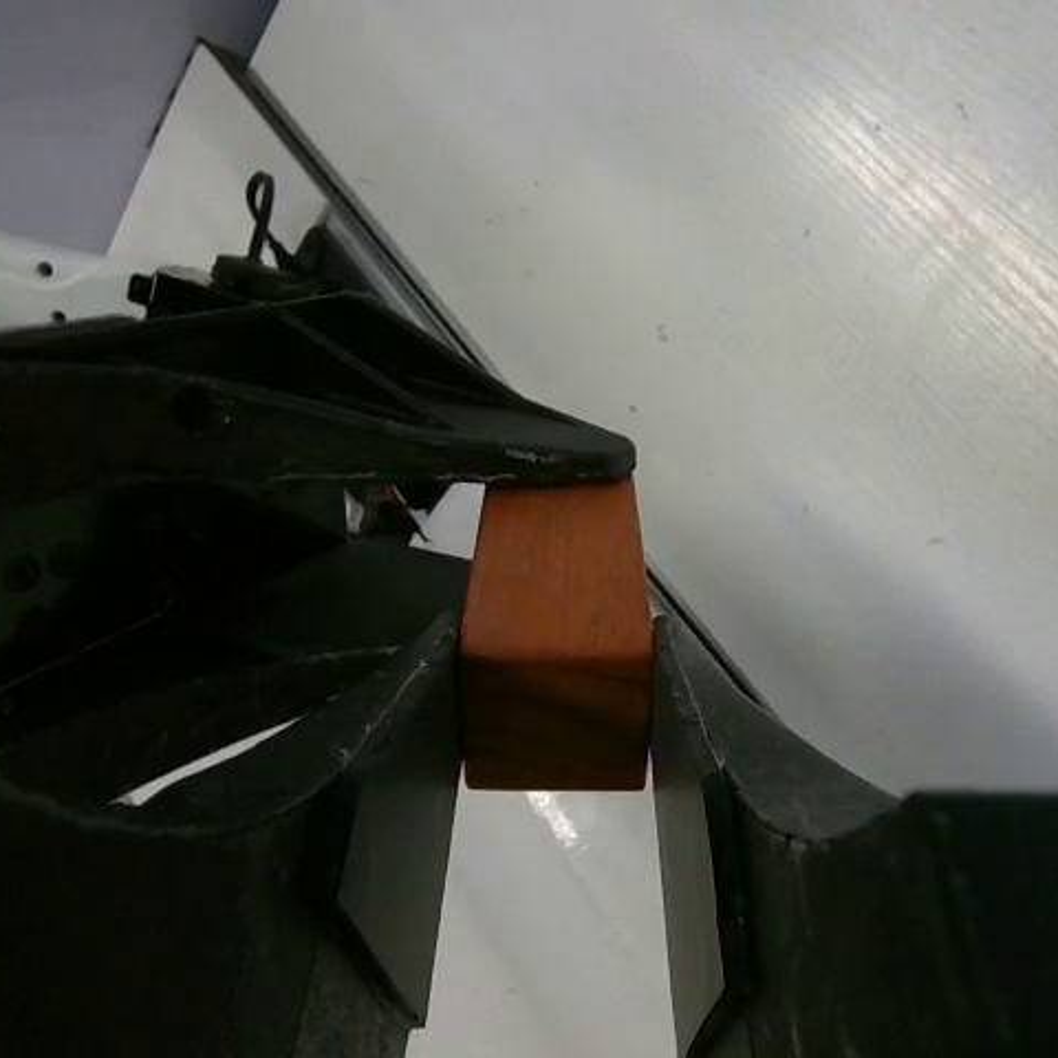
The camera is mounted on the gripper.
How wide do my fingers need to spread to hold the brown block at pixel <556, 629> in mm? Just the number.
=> 28
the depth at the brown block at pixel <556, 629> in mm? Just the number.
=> 129
